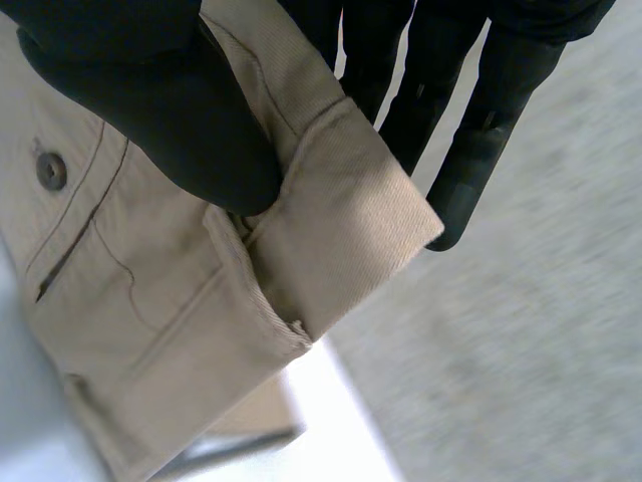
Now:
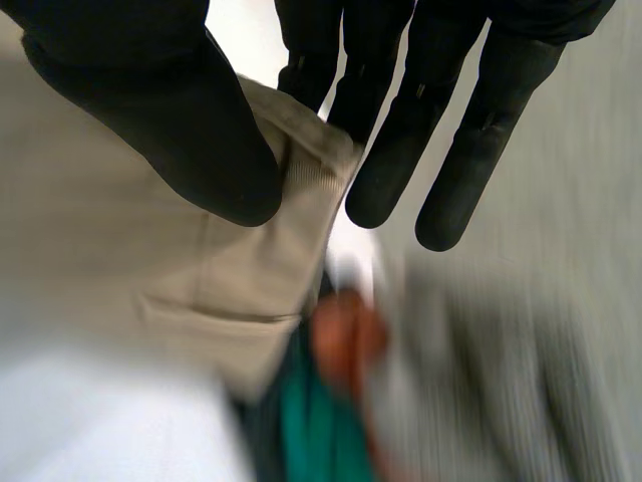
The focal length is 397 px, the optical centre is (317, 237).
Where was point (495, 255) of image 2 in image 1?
[490, 434]
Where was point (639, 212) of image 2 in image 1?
[628, 370]
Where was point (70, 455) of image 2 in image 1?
out of view
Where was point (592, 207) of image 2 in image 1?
[579, 369]
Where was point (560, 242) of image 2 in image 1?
[556, 411]
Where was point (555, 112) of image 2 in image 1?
[516, 275]
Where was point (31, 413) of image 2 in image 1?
out of view
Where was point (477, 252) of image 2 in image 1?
[470, 432]
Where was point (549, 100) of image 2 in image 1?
[507, 263]
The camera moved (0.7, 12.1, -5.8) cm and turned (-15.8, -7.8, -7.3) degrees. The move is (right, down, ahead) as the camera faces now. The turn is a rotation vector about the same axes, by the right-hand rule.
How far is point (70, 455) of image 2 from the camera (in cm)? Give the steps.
Match in image 1: out of view, so can't triangulate
Depth ≈ 17.7 cm
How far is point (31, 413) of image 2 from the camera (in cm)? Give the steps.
Match in image 1: out of view, so can't triangulate
Depth ≈ 17.0 cm
